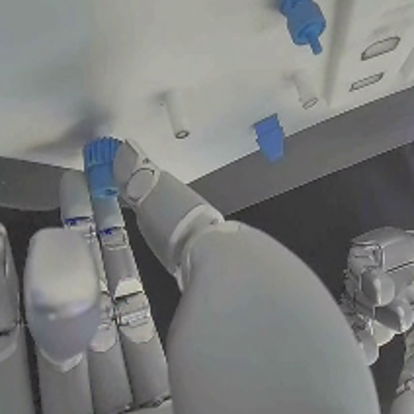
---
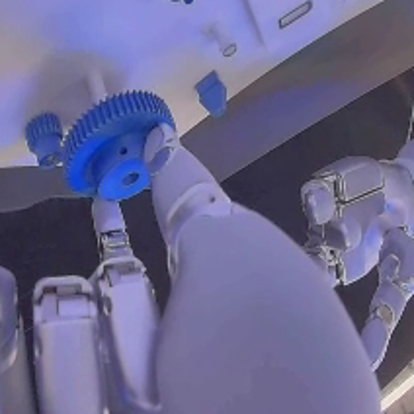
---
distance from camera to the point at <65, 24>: 9 cm
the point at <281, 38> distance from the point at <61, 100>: 15 cm
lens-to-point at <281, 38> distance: 18 cm
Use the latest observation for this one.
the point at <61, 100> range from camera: 13 cm
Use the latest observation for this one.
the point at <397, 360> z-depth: 106 cm
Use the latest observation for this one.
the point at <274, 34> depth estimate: 17 cm
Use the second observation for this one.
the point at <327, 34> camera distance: 21 cm
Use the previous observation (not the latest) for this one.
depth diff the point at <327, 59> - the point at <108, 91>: 3 cm
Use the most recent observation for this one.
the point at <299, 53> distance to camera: 23 cm
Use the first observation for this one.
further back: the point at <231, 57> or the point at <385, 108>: the point at <385, 108>
